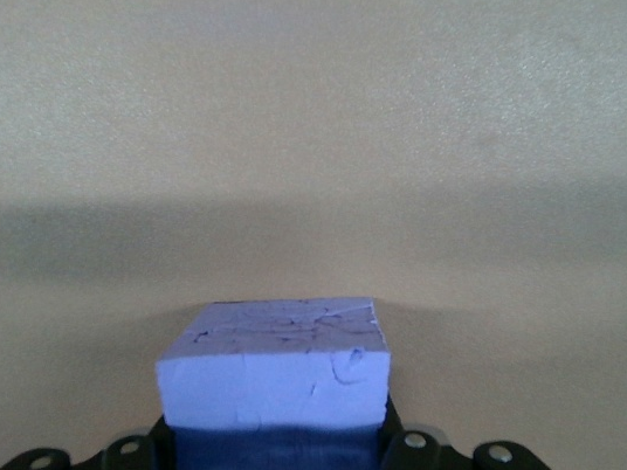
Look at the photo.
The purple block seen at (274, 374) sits 0.116 meters from the camera.
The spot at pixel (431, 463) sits 0.104 meters from the camera.
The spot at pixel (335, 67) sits 0.160 meters from the camera.
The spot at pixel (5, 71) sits 0.165 meters from the camera.
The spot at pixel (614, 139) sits 0.162 meters from the camera.
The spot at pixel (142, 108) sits 0.165 meters from the camera.
